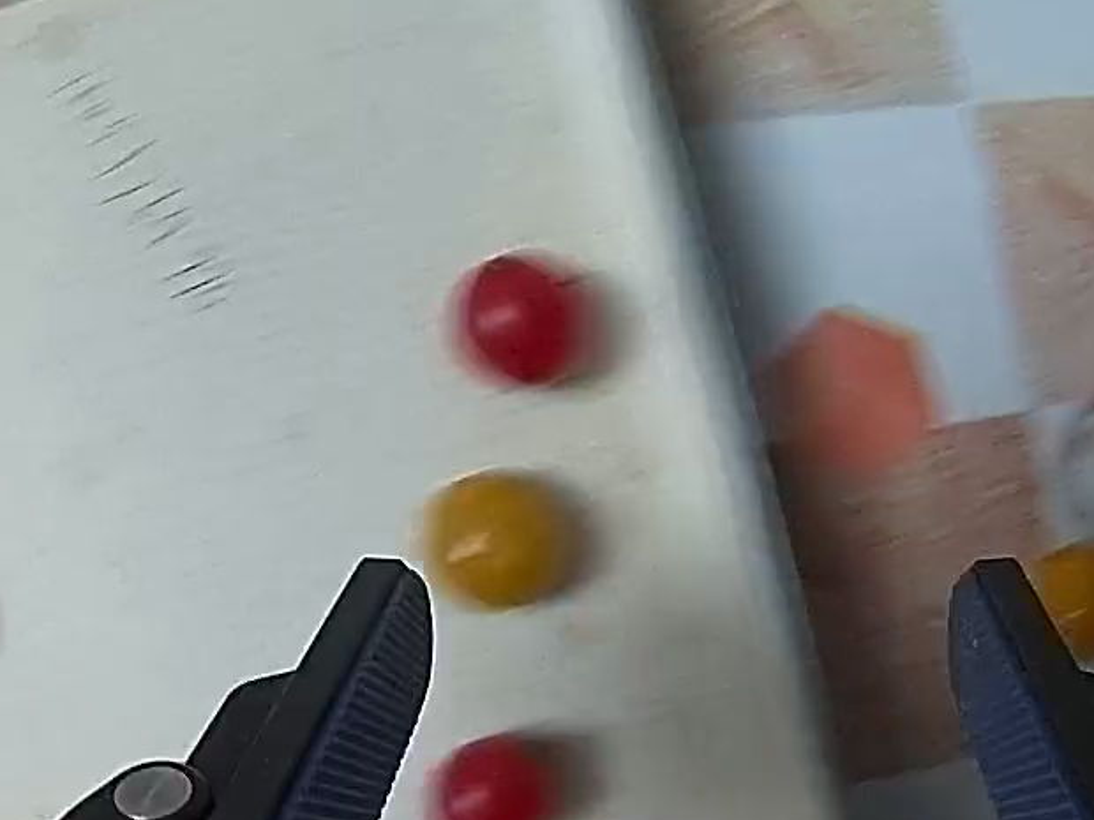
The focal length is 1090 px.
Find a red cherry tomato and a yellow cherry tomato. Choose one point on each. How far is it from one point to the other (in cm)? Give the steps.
Red cherry tomato: at (496, 785), depth ≈ 15.9 cm
Yellow cherry tomato: at (496, 538), depth ≈ 16.7 cm
Difference across the image ≈ 4.0 cm
Depth difference = 16.7 - 15.9 = 0.8 cm
Distance = sqrt(difference across the image^2 + depth difference^2) = sqrt(4.0^2 + 0.8^2) = 4.1 cm
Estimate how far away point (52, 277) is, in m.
0.188
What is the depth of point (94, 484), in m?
0.179
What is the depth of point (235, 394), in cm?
18.6
